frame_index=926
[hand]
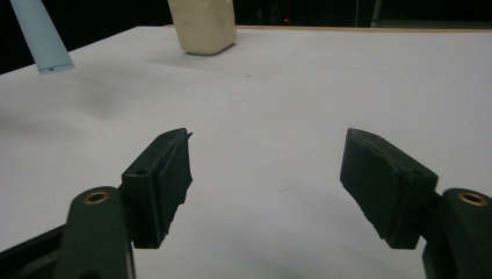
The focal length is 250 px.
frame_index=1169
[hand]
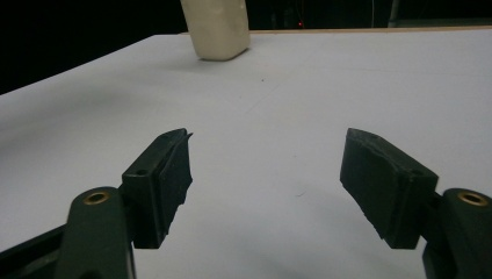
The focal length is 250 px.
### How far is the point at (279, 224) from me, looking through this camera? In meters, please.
0.151 m

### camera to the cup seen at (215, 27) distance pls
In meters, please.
0.377 m

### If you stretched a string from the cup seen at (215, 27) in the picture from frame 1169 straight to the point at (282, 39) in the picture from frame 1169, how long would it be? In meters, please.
0.142 m

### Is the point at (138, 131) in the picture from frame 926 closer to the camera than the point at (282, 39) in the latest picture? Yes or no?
yes

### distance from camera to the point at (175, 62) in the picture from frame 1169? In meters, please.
0.455 m

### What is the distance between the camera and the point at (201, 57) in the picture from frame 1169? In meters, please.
0.432 m

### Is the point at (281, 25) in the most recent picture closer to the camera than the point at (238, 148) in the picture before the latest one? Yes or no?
no

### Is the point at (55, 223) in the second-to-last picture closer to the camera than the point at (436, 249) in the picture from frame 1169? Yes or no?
no

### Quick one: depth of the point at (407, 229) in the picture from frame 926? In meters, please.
0.073 m

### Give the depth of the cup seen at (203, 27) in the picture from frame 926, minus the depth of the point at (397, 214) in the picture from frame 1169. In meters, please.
0.306 m

